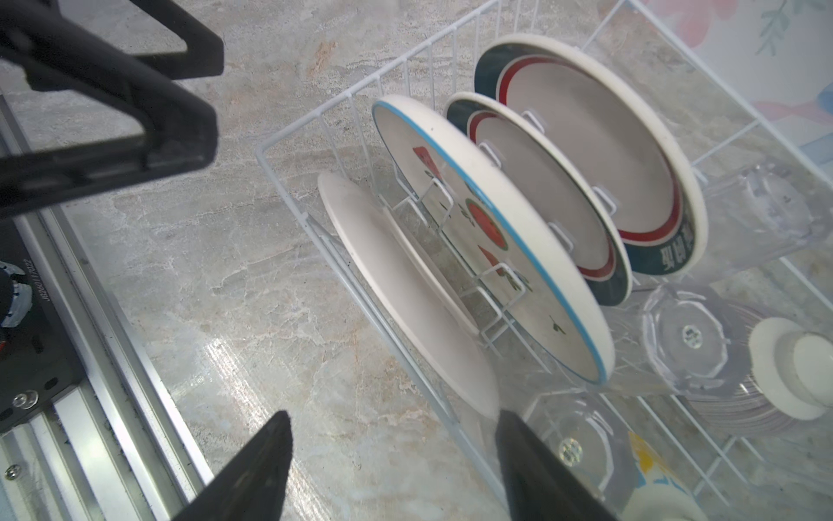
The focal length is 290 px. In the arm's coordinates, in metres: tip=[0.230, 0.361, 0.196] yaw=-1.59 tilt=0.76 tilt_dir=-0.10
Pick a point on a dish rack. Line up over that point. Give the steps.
Dish rack: pixel (710, 458)
Where the gripper would land: (375, 381)
Error right in the image ≈ 0.311 m
Error up in the image ≈ -0.065 m
Image right, in the arm's axes = (cos(yaw), sin(yaw)) = (cos(-1.59), sin(-1.59)) = (-0.019, -1.000)
Image up, in the arm's axes = (-sin(yaw), cos(yaw)) = (1.000, -0.019)
Move = error right × image right + error up × image up = 0.311 × (-0.019, -1.000) + (-0.065) × (1.000, -0.019) = (-0.071, -0.310) m
Target = tip + move = (0.230, 0.361) + (-0.071, -0.310) = (0.159, 0.051) m
Distance to move = √((-0.071)² + (-0.310)²) = 0.318 m
Lined up before the move (within 0.02 m)? 0.318 ≥ 0.02, so no
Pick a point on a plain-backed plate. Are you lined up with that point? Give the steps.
Plain-backed plate: pixel (533, 73)
Where the gripper would land: (375, 381)
Error right in the image ≈ 0.094 m
Error up in the image ≈ 0.182 m
Image right, in the arm's axes = (cos(yaw), sin(yaw)) = (cos(-1.59), sin(-1.59)) = (-0.019, -1.000)
Image up, in the arm's axes = (-sin(yaw), cos(yaw)) = (1.000, -0.019)
Move = error right × image right + error up × image up = 0.094 × (-0.019, -1.000) + 0.182 × (1.000, -0.019) = (0.180, -0.097) m
Target = tip + move = (0.230, 0.361) + (0.180, -0.097) = (0.410, 0.264) m
Distance to move = √(0.180² + (-0.097)²) = 0.204 m
Lined up (within 0.02 m)? 0.204 ≥ 0.02, so no
